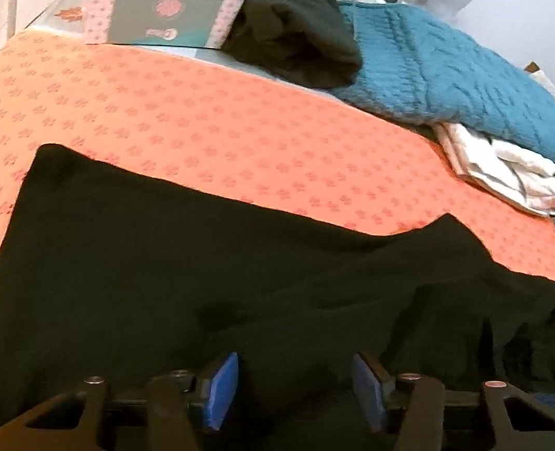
At what distance from the camera does the worktop at pixel x=199, y=120 appear (millimeters)? Format: JSON
Answer: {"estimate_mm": 325}
I'd like the distance from the camera to the black garment at pixel x=210, y=276. [millimeters] Format: JSON
Answer: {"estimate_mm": 228}
which of the point at x=171, y=321 and the point at x=110, y=89 does the camera see from farther away
Format: JSON
Answer: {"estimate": "point at x=110, y=89"}
distance the black garment at pixel x=210, y=276 and the worktop at pixel x=199, y=120
[millimeters] Format: JSON
Answer: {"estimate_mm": 157}
Give me the range from the camera to the point at x=388, y=129. [millimeters] Format: JSON
Answer: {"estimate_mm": 450}
